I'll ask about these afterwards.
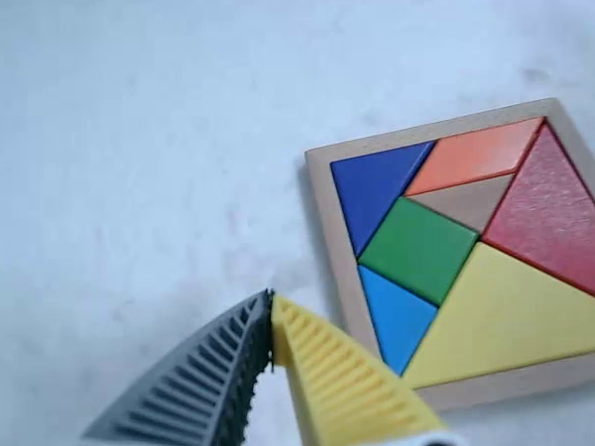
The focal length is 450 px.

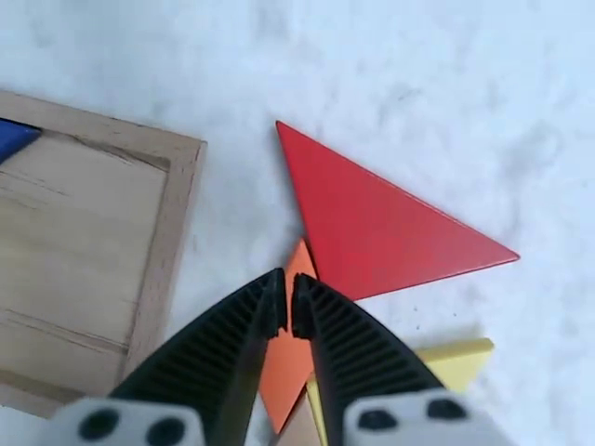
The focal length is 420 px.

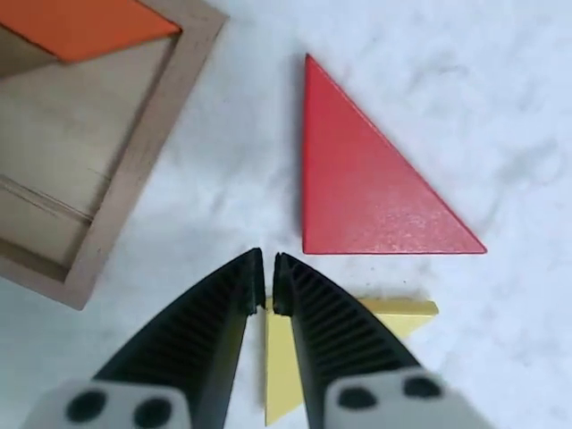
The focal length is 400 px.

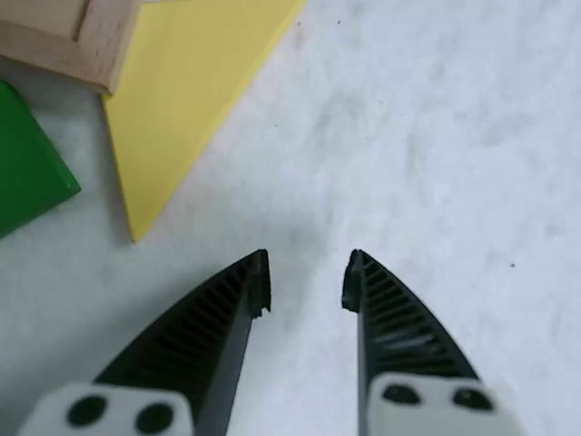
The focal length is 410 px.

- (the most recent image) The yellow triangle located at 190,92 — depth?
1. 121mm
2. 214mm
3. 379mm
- 1. 121mm
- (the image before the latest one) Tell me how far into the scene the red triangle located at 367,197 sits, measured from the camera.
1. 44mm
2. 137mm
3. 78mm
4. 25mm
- 2. 137mm
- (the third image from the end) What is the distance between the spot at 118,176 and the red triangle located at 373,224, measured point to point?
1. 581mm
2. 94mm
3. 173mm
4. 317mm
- 2. 94mm
